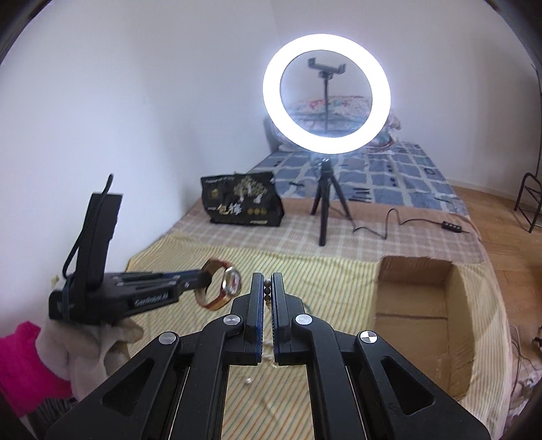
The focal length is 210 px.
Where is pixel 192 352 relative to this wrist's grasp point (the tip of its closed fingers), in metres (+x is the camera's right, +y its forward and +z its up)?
(-0.028, -0.067, -0.010)

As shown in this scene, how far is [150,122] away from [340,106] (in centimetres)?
91.7

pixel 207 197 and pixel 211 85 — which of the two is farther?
pixel 211 85

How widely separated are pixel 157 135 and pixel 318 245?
1.894 feet

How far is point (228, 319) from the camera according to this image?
77mm

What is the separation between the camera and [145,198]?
55.6 centimetres

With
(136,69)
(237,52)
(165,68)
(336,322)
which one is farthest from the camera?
(237,52)

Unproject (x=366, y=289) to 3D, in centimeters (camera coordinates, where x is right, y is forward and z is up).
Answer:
(18.8, 35.1, -12.1)

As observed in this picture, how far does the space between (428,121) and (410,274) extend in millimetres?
1462

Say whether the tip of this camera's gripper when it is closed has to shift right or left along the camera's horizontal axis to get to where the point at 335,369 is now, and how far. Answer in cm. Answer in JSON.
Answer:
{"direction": "right", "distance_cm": 2.0}

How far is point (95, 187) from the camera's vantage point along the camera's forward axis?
398mm

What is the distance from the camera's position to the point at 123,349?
13.8 cm

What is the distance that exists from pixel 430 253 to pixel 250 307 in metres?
0.491

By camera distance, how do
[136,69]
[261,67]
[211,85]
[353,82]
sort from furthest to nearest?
[353,82]
[261,67]
[211,85]
[136,69]

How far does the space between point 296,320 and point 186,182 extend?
72.2 cm

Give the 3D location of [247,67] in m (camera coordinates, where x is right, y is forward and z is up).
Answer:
(-0.106, 0.896, 0.859)

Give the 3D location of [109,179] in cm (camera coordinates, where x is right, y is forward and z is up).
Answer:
(-13.1, 13.4, 3.8)

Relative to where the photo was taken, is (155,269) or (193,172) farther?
(193,172)

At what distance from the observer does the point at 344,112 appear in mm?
927

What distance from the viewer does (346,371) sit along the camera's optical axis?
0.049 m

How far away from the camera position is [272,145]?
1.280 meters

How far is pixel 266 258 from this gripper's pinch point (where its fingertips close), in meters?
0.348

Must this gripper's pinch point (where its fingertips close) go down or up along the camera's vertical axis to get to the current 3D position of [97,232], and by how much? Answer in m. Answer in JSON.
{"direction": "up", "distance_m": 0.031}

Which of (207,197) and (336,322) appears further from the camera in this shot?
(207,197)

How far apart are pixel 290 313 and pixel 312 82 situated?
162.4 centimetres

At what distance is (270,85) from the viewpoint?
14.22 inches

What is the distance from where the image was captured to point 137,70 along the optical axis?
404 mm
